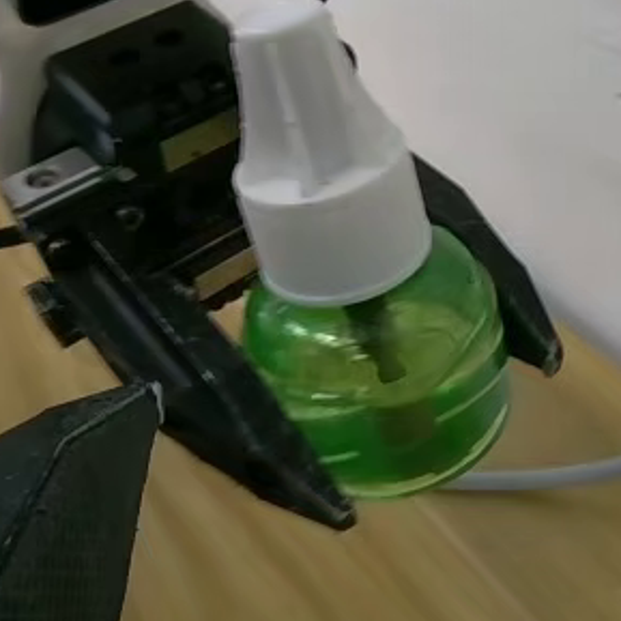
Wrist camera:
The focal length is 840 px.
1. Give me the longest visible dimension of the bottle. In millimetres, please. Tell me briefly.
around 72 mm
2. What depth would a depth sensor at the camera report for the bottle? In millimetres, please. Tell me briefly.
Roughly 135 mm from the viewpoint.
